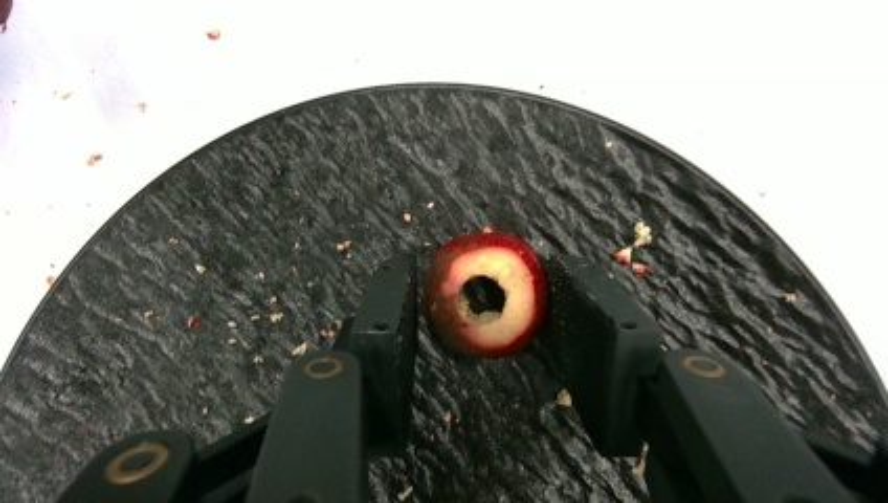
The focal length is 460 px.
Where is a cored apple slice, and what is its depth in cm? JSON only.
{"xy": [482, 294], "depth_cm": 8.8}
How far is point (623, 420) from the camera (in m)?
0.072
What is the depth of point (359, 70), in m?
0.140
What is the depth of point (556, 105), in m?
0.109
